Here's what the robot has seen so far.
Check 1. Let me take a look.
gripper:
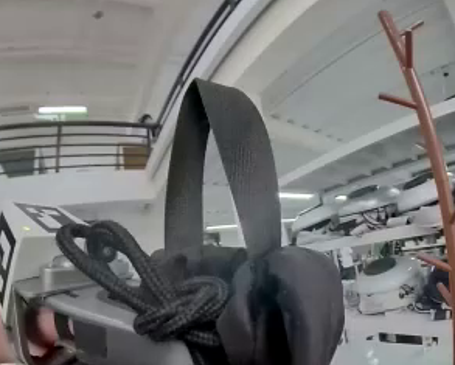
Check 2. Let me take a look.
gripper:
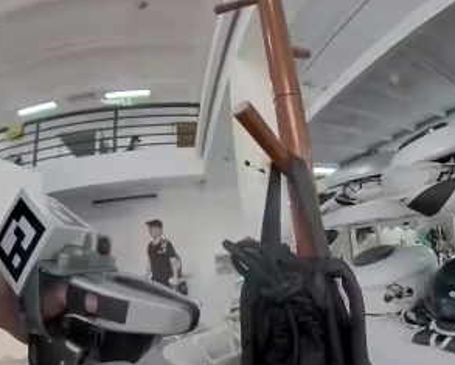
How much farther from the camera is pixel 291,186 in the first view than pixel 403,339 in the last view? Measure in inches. 42.5
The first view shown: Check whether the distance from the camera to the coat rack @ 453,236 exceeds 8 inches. yes
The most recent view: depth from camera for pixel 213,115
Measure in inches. 112.9
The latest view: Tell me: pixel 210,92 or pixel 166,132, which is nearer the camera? pixel 210,92
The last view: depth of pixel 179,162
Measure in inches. 172.8
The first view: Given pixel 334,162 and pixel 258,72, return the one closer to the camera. pixel 334,162
